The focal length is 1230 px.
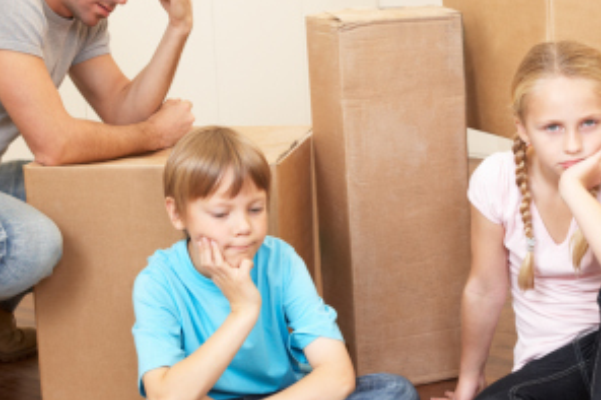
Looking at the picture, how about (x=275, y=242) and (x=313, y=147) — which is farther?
(x=313, y=147)

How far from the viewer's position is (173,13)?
2.25 m

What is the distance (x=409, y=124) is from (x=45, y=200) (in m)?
0.64

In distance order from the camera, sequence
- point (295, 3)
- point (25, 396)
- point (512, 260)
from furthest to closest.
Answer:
point (295, 3), point (25, 396), point (512, 260)

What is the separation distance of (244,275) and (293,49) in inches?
111

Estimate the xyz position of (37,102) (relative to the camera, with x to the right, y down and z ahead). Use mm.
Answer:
(-437, -163, 2071)

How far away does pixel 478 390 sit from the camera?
207 centimetres

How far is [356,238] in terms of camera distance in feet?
7.05

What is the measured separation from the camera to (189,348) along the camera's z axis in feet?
5.87

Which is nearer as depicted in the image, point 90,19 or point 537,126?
point 537,126

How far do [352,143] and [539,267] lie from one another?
41 centimetres

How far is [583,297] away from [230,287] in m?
0.57

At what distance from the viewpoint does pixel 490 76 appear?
2.20m

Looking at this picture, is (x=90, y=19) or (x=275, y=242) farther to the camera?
(x=90, y=19)

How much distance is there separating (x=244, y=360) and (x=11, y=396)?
2.38 feet

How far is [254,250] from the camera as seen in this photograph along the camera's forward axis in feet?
5.77

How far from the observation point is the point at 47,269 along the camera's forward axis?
2.07 m

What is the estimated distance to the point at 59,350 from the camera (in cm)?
216

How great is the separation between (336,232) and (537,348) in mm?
466

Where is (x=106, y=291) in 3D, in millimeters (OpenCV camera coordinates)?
(-329, 155, 2121)

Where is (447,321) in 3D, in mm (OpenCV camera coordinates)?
(269, 222, 2242)

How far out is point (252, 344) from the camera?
70.8 inches

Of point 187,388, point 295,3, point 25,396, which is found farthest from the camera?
point 295,3
